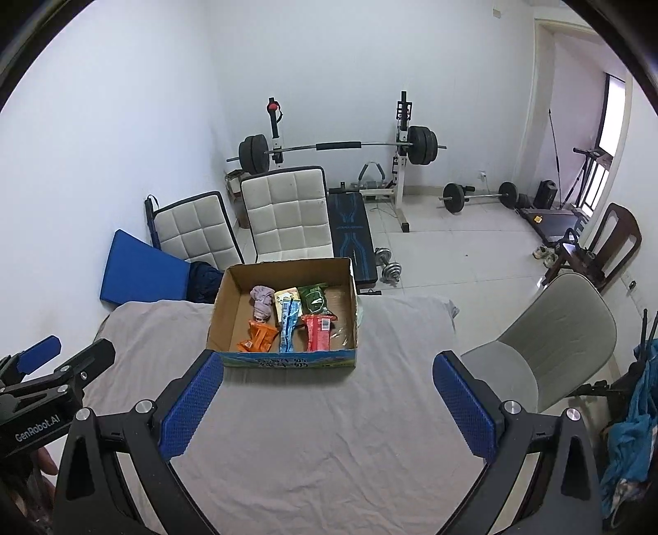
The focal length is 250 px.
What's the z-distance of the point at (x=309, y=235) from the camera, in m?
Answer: That's 1.280 m.
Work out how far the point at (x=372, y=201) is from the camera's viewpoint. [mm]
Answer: Its depth is about 2345 mm.
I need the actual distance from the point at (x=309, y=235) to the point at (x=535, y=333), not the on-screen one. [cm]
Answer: It's about 114.3 cm.
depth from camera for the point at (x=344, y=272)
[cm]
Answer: Looks like 67.3 cm.
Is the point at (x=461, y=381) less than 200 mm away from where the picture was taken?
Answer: yes
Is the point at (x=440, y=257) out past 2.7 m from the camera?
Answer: no
